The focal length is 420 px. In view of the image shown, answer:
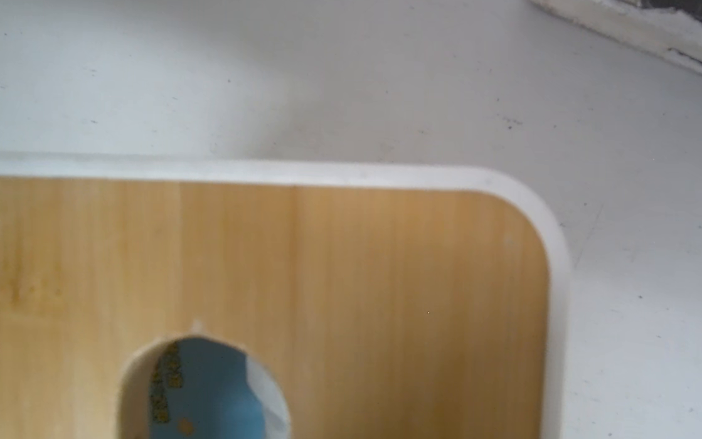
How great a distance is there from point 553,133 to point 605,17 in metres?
0.04

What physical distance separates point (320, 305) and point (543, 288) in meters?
0.04

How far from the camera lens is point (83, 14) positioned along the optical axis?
0.684 feet

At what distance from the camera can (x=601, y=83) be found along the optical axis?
0.561 ft

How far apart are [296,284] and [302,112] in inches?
5.03

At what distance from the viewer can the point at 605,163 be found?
169 mm

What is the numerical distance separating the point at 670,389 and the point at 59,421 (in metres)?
0.21

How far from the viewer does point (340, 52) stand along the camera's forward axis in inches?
7.45

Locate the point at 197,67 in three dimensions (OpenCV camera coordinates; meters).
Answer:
(-0.063, -0.059, 0.200)

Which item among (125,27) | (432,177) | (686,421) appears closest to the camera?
(432,177)

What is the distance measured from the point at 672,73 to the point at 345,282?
17.7 cm

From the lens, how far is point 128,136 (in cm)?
20.4

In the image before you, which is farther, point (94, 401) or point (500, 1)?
point (500, 1)

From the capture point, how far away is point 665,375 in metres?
0.16

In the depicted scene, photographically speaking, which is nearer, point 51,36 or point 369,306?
point 369,306

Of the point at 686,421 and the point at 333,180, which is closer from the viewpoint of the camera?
the point at 333,180

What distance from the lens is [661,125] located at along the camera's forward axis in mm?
166

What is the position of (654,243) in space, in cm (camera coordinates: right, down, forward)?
(12.9, 0.9, 16.4)

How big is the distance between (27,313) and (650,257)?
201mm

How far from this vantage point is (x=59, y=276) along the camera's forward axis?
0.270ft

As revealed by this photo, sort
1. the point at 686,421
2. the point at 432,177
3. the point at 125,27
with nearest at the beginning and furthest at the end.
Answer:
the point at 432,177
the point at 686,421
the point at 125,27

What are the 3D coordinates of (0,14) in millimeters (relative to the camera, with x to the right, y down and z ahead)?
(-147, -79, 215)

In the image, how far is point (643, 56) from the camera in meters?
0.17
